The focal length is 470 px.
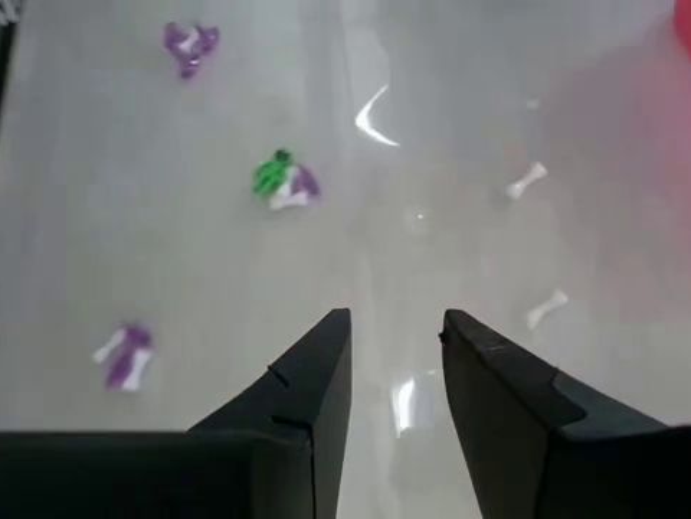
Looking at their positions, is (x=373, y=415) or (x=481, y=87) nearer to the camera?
(x=373, y=415)

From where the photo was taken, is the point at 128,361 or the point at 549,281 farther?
the point at 128,361

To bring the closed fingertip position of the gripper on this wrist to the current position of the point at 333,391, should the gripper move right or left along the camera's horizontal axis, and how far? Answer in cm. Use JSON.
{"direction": "left", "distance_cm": 1.7}

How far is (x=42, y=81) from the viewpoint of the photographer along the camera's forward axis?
0.41 m

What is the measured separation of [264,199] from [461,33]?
16.7cm

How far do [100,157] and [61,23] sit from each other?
17.4cm

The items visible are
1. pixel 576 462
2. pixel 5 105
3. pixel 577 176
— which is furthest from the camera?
pixel 5 105

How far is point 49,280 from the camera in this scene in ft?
1.09

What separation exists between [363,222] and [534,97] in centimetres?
12.5

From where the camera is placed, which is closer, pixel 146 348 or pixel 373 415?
pixel 373 415

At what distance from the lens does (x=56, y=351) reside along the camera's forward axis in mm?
312

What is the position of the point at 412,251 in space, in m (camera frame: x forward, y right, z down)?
(0.260, 0.038, -0.005)

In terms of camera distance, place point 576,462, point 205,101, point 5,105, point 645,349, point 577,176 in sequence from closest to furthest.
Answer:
point 576,462
point 645,349
point 577,176
point 205,101
point 5,105

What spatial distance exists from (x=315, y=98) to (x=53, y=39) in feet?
0.93

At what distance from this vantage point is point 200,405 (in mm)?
268

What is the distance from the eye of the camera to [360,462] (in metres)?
0.23

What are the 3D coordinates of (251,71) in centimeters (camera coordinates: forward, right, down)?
(34.2, -6.8, -13.7)

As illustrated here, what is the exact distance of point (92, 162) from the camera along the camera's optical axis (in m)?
0.36

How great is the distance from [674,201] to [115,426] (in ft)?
1.09

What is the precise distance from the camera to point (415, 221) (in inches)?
10.45

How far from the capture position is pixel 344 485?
0.23 metres

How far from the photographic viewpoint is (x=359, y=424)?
0.24 m

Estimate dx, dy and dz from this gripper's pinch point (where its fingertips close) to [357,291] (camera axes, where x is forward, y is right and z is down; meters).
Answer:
(0.154, -0.008, 0.000)

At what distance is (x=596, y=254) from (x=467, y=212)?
69 millimetres

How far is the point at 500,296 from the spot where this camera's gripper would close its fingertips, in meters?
0.14

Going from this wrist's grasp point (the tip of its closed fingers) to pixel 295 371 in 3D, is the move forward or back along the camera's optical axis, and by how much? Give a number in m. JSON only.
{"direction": "back", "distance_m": 0.035}

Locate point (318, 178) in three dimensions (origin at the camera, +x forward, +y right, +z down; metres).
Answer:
(0.294, -0.016, -0.051)
